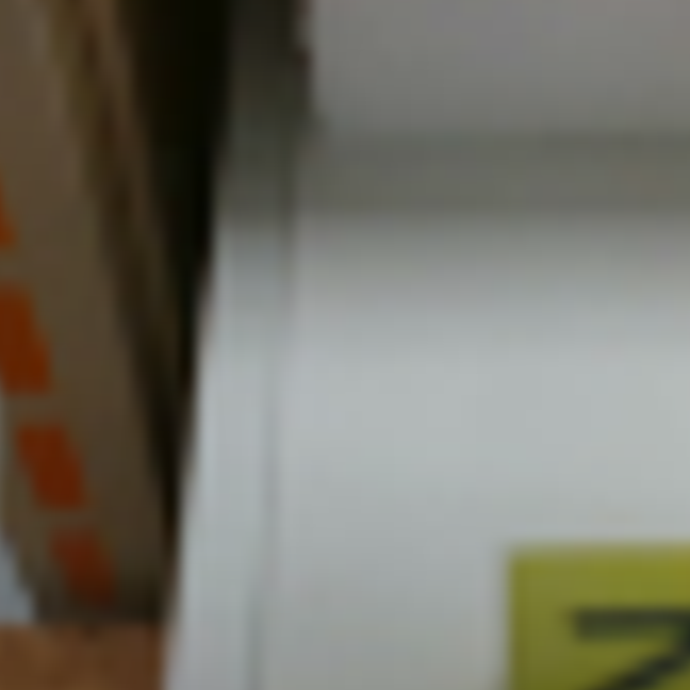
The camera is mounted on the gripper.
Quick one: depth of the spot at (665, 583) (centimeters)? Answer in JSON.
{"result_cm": 20.2}

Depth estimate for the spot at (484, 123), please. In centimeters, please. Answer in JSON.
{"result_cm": 29.0}

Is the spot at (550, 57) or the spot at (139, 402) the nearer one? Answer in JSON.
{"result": "spot at (550, 57)"}

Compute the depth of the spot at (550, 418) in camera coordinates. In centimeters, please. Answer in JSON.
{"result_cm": 25.7}

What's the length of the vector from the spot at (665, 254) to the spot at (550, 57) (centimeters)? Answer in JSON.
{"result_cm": 3.7}

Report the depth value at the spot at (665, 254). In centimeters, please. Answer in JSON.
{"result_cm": 27.5}

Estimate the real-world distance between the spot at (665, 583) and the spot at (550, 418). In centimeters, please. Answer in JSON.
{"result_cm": 5.8}

